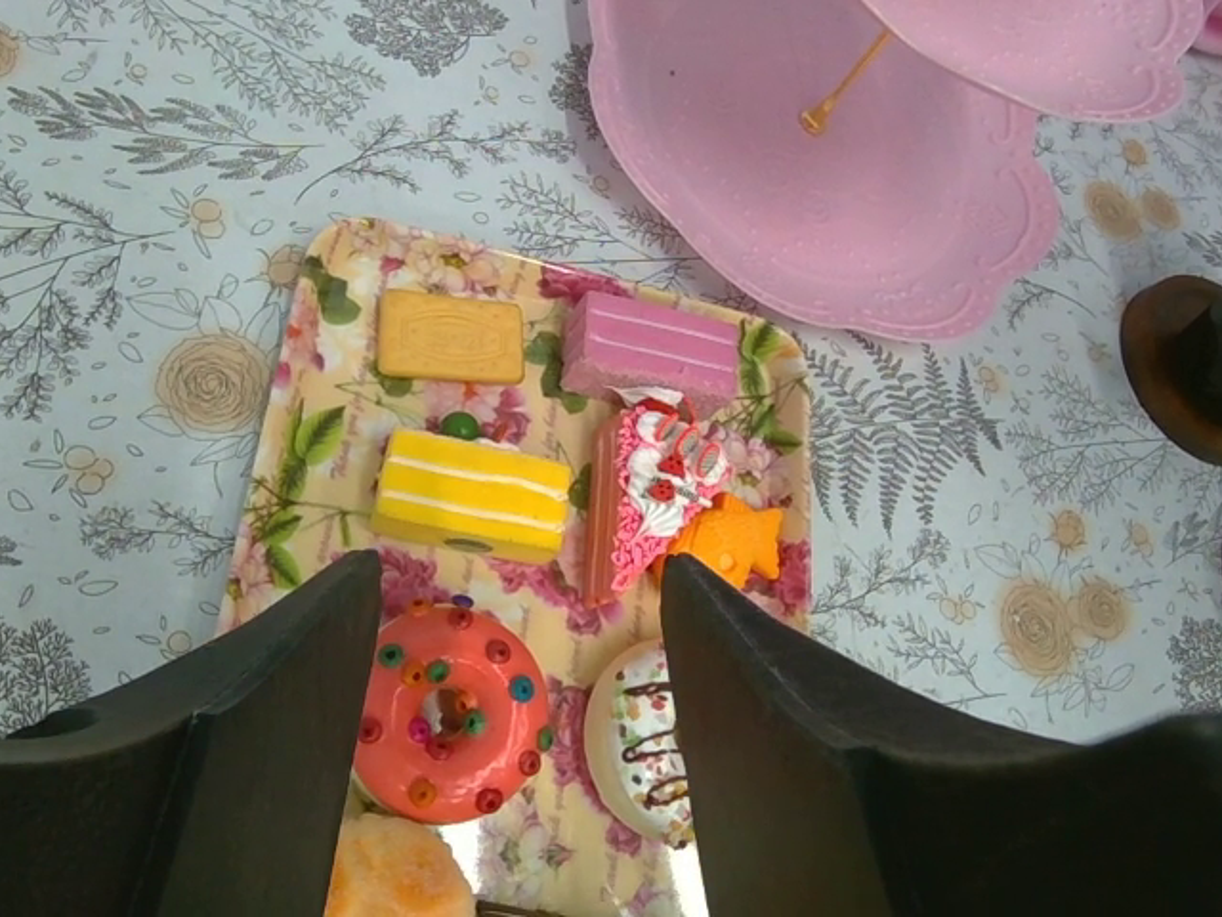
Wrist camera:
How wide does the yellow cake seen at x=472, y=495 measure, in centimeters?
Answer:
It measures about 3.7 centimeters.
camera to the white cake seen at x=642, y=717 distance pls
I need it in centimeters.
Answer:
Its depth is about 26.6 centimeters.
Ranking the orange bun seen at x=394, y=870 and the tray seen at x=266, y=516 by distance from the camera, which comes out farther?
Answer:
The farther one is the tray.
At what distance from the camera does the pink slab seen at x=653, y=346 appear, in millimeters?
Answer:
Looks like 317 millimeters.
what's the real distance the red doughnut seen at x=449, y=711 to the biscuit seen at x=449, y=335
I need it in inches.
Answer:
Best guess: 5.5 inches.
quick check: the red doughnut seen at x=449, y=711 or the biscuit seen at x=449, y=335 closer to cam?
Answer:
The red doughnut is closer.
